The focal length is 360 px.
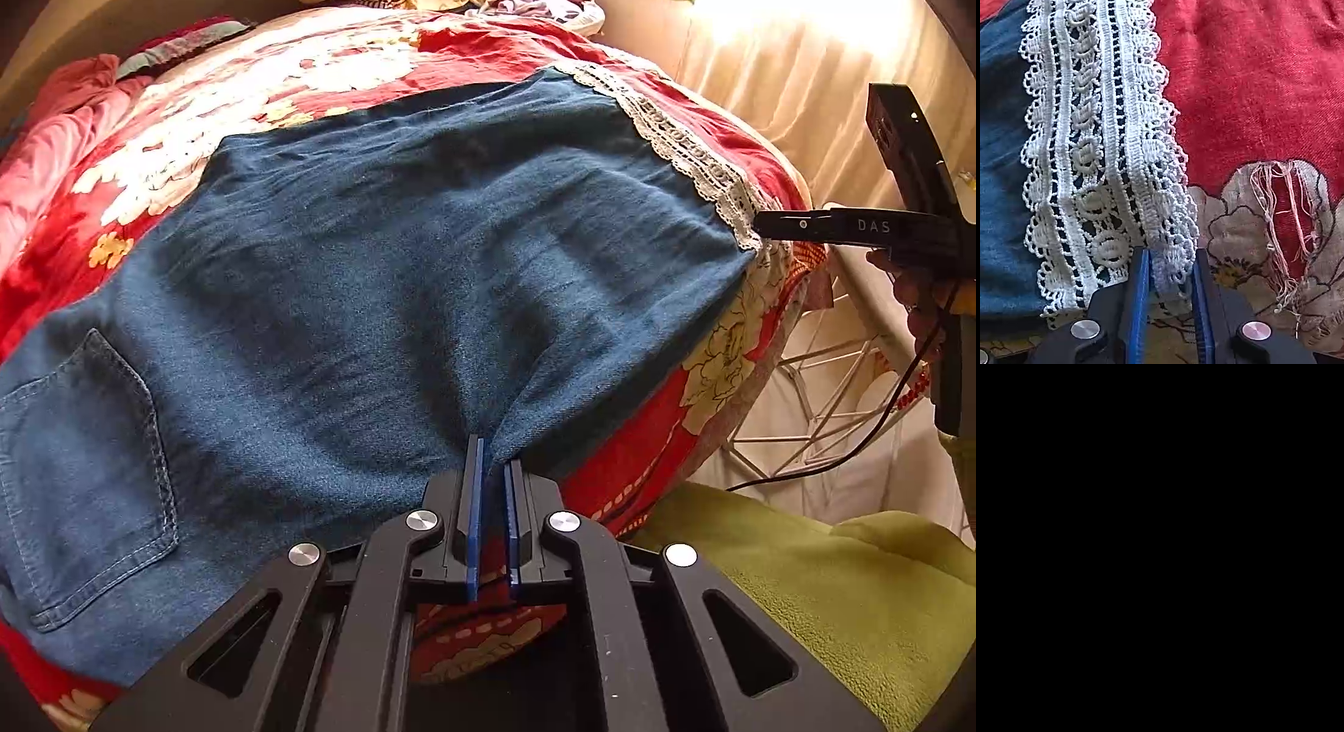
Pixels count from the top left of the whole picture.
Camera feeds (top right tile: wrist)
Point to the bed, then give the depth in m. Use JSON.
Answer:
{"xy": [1320, 30], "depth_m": 0.146}

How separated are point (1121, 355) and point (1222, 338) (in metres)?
0.023

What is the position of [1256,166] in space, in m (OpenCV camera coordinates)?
(0.034, -0.005, 0.128)

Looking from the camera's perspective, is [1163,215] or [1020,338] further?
[1020,338]

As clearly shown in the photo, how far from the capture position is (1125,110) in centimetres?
14.0

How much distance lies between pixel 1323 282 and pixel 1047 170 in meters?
0.117

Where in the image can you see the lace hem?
(1095, 113)

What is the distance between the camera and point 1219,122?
0.139m

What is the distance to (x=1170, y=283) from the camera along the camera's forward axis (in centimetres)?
12.1

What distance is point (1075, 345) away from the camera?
0.235 feet

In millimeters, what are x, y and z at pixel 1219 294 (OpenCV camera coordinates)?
(15, 30, 93)

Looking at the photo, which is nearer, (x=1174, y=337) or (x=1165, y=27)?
(x=1174, y=337)

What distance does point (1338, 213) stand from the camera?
115mm

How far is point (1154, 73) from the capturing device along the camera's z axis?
145 millimetres

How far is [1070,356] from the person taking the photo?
0.224 feet

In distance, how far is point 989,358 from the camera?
66mm

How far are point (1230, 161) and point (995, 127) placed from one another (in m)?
0.122

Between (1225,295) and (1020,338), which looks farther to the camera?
(1020,338)

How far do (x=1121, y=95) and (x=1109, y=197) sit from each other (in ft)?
0.138
